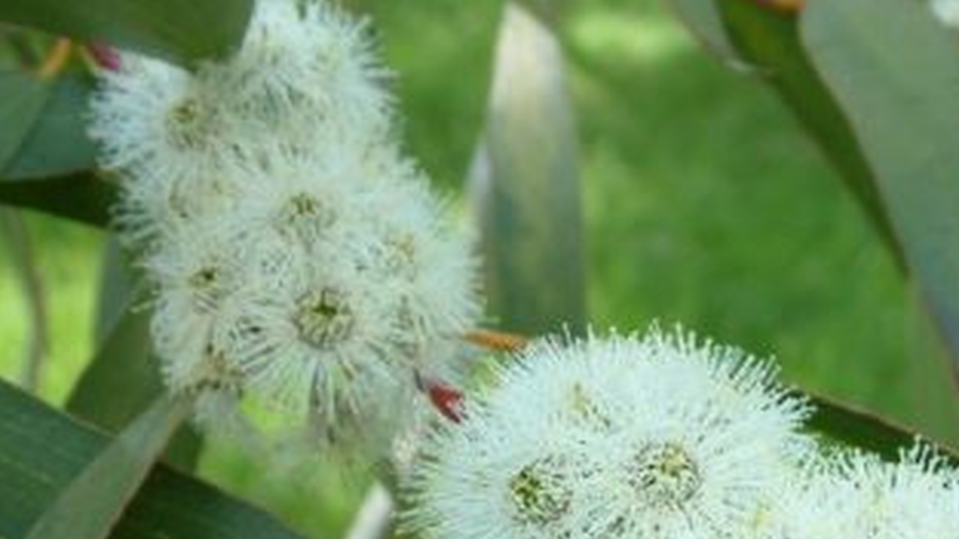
[INFO] the point at <739, 1> observed depth: 0.408 m
[INFO] distance from the flower head at pixel <289, 231> to the point at <733, 528>: 0.062 m
[INFO] estimated depth of the flower head at pixel <289, 231>: 0.313 m
[INFO] which nearer the point at <733, 528> vs the point at <29, 120>: the point at <733, 528>
